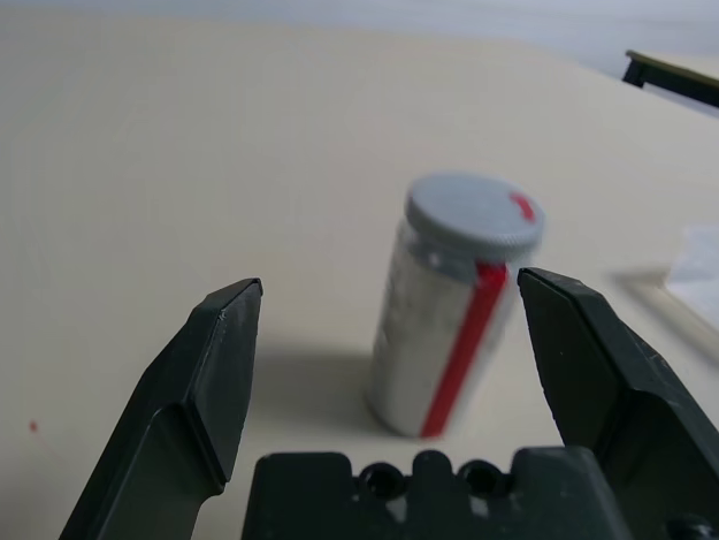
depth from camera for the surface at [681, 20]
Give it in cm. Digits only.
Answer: 136.6
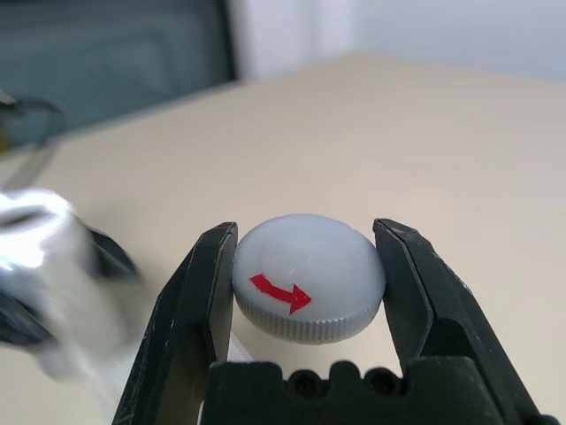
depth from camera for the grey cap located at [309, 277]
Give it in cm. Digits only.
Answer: 11.0
